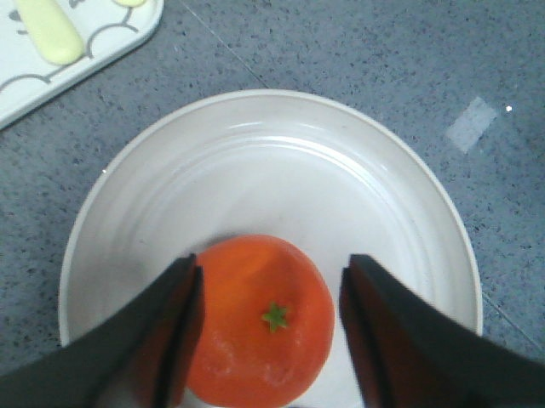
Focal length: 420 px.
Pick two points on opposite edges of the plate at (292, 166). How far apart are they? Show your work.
Real size: about 18.3 cm
Edges: (77, 219), (455, 209)
Size in pixels = sqrt((455 - 77)^2 + (219 - 209)^2) = 378 px
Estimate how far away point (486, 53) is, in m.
0.293
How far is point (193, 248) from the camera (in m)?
0.210
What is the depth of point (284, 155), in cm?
23.2
